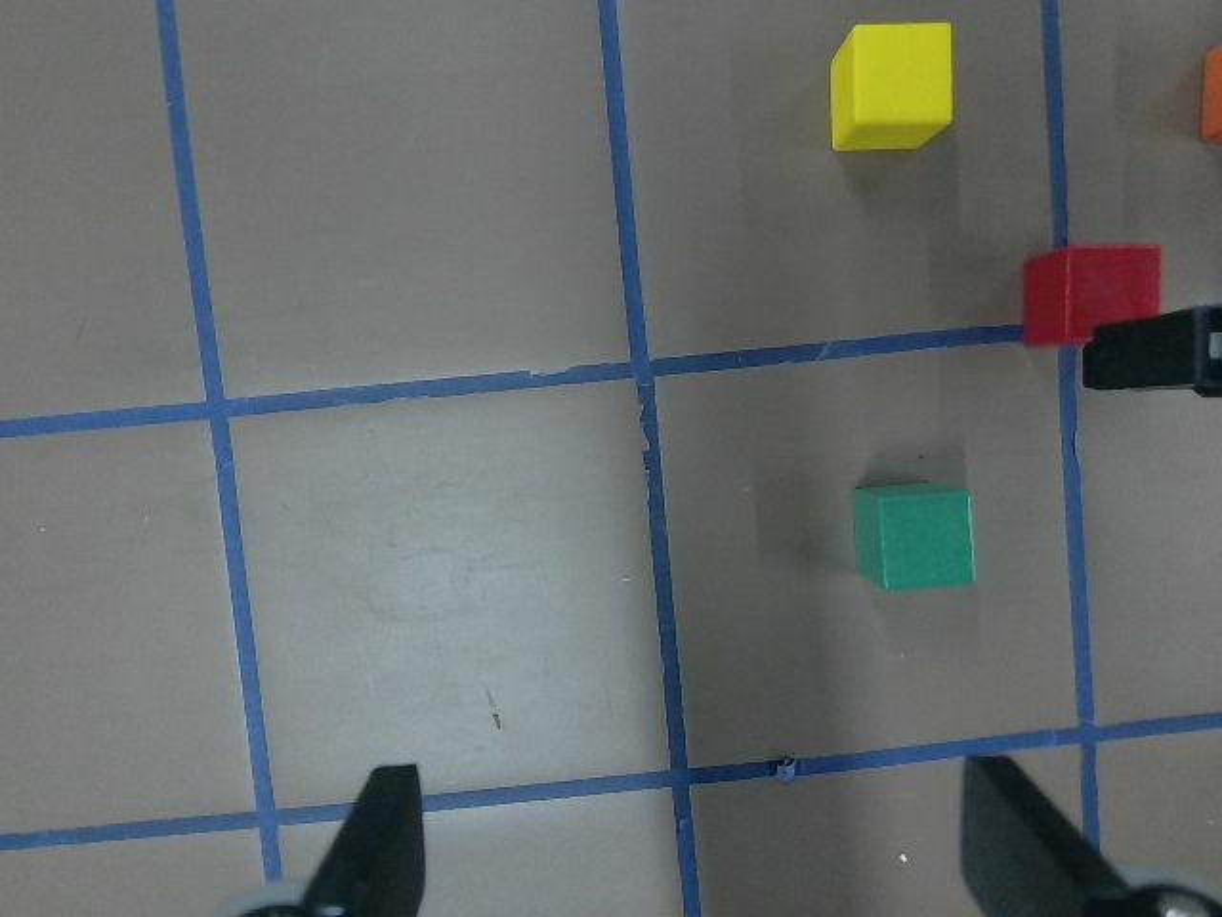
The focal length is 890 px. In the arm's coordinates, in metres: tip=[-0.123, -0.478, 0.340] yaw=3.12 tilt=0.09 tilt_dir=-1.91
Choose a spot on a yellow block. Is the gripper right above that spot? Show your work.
Yellow block: at (892, 71)
Where the gripper would land: (627, 546)
Gap right in the image ≈ 0.134 m
Gap up in the image ≈ 0.240 m
Image right, in the arm's axes = (cos(yaw), sin(yaw)) = (cos(3.12), sin(3.12)) = (-1.000, 0.022)
Image up, in the arm's axes = (-sin(yaw), cos(yaw)) = (-0.022, -1.000)
Move = gap right × image right + gap up × image up = 0.134 × (-1.000, 0.022) + 0.240 × (-0.022, -1.000) = (-0.139, -0.237) m
Target = tip + move = (-0.123, -0.478) + (-0.139, -0.237) = (-0.262, -0.715) m
Distance to move = √((-0.139)² + (-0.237)²) = 0.275 m
Lined up (within 0.02 m)? 0.275 ≥ 0.02, so no
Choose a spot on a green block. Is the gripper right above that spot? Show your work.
Green block: at (913, 526)
Where the gripper would land: (627, 546)
Gap right in the image ≈ 0.146 m
Gap up in the image ≈ 0.013 m
Image right, in the arm's axes = (cos(yaw), sin(yaw)) = (cos(3.12), sin(3.12)) = (-1.000, 0.022)
Image up, in the arm's axes = (-sin(yaw), cos(yaw)) = (-0.022, -1.000)
Move = gap right × image right + gap up × image up = 0.146 × (-1.000, 0.022) + 0.013 × (-0.022, -1.000) = (-0.146, -0.010) m
Target = tip + move = (-0.123, -0.478) + (-0.146, -0.010) = (-0.269, -0.488) m
Distance to move = √((-0.146)² + (-0.010)²) = 0.146 m
Lined up (within 0.02 m)? 0.146 ≥ 0.02, so no
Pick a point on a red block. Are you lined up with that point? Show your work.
Red block: at (1079, 287)
Where the gripper would land: (627, 546)
Gap right in the image ≈ 0.230 m
Gap up in the image ≈ 0.133 m
Image right, in the arm's axes = (cos(yaw), sin(yaw)) = (cos(3.12), sin(3.12)) = (-1.000, 0.022)
Image up, in the arm's axes = (-sin(yaw), cos(yaw)) = (-0.022, -1.000)
Move = gap right × image right + gap up × image up = 0.230 × (-1.000, 0.022) + 0.133 × (-0.022, -1.000) = (-0.233, -0.128) m
Target = tip + move = (-0.123, -0.478) + (-0.233, -0.128) = (-0.356, -0.606) m
Distance to move = √((-0.233)² + (-0.128)²) = 0.266 m
Lined up (within 0.02 m)? 0.266 ≥ 0.02, so no
